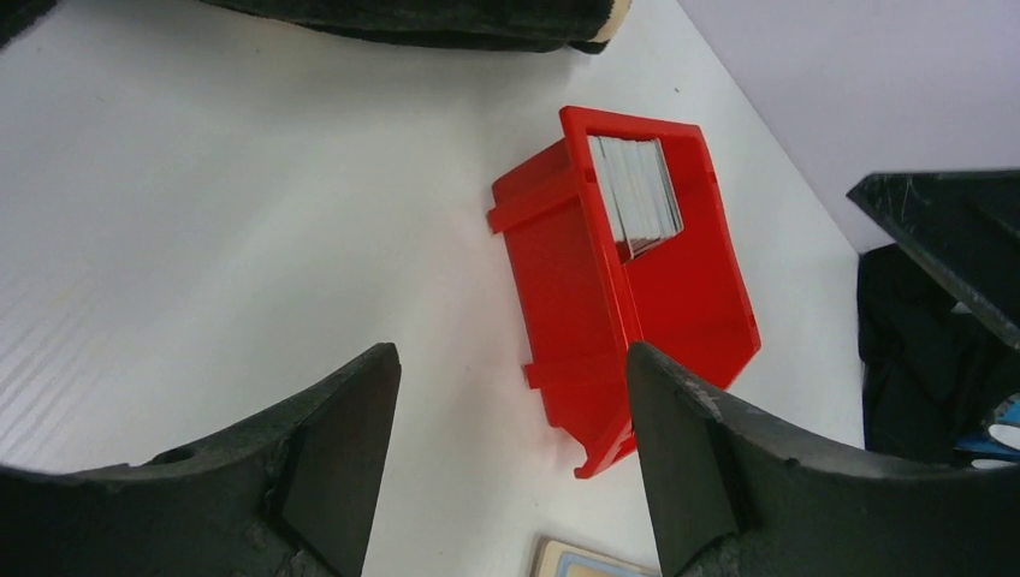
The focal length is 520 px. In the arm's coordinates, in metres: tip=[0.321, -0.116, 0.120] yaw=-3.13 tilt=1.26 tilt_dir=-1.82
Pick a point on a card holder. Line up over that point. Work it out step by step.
Card holder: pixel (557, 277)
Going straight down, the gripper lands at: (358, 387)
Error right in the picture: about 0.084 m
Error up in the picture: about 0.056 m
Picture right, in the arm's axes = (cos(yaw), sin(yaw)) = (cos(-3.13), sin(-3.13)) = (-1.000, -0.012)
Picture up, in the arm's axes = (-sin(yaw), cos(yaw)) = (0.012, -1.000)
Move = error right * picture right + error up * picture up = 0.084 * (-1.000, -0.012) + 0.056 * (0.012, -1.000) = (-0.083, -0.057) m
Target = tip + move = (0.321, -0.116) + (-0.083, -0.057) = (0.238, -0.173) m
Distance to move = sqrt((-0.083)^2 + (-0.057)^2) = 0.101 m
Already lined up (within 0.02 m)? 0.101 >= 0.02, so no
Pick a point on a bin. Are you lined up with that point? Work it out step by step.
Bin: pixel (627, 302)
Going straight down, the gripper lands at: (358, 387)
Error right in the picture: about 0.090 m
Error up in the picture: about 0.036 m
Picture right, in the arm's axes = (cos(yaw), sin(yaw)) = (cos(-3.13), sin(-3.13)) = (-1.000, -0.012)
Picture up, in the arm's axes = (-sin(yaw), cos(yaw)) = (0.012, -1.000)
Move = error right * picture right + error up * picture up = 0.090 * (-1.000, -0.012) + 0.036 * (0.012, -1.000) = (-0.090, -0.037) m
Target = tip + move = (0.321, -0.116) + (-0.090, -0.037) = (0.231, -0.153) m
Distance to move = sqrt((-0.090)^2 + (-0.037)^2) = 0.097 m
Lined up (within 0.02 m)? 0.097 >= 0.02, so no
